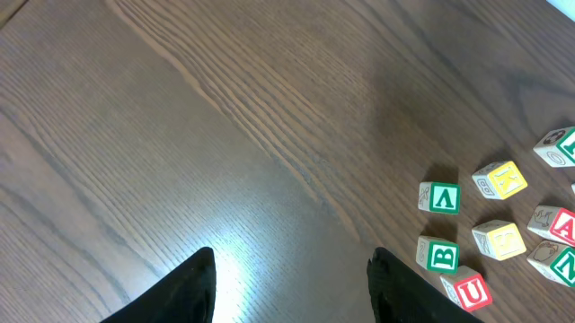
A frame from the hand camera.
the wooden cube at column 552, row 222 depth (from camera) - 289 mm
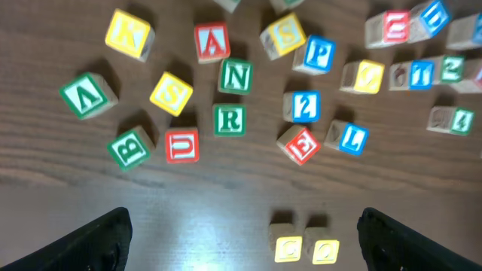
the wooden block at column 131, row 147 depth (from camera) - 224 mm
